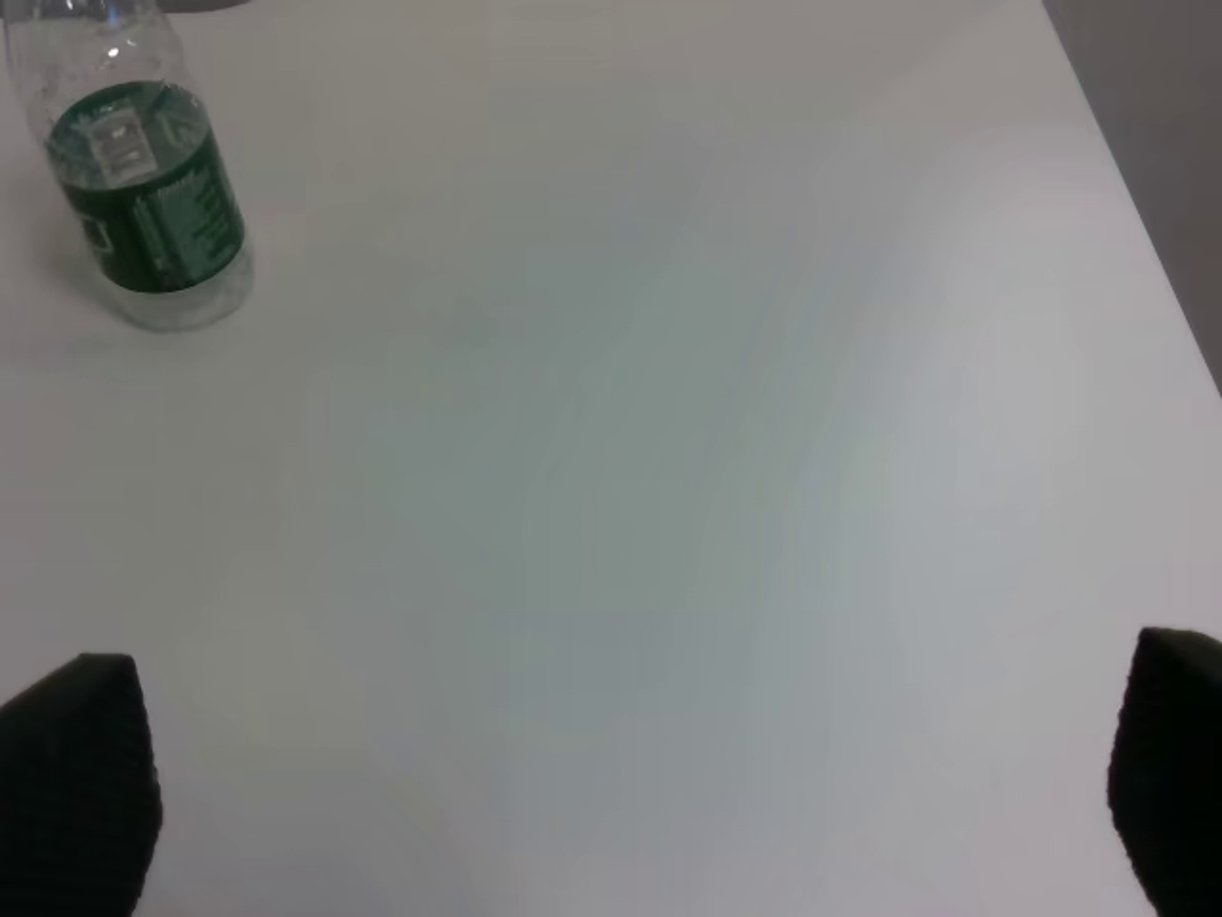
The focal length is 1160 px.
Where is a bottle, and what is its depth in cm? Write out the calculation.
Location: (121, 125)
Edge pixels: (58, 180), (208, 124)
Span in pixels = √((208 − 58)² + (180 − 124)²) = 160 px
True span ≈ 5.0 cm
Depth = focal length × true span ÷ span in pixels = 1160 × 5.0 ÷ 160 = 36.2 cm
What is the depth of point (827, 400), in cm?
45.2
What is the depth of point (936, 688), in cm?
37.7
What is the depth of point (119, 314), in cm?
45.1
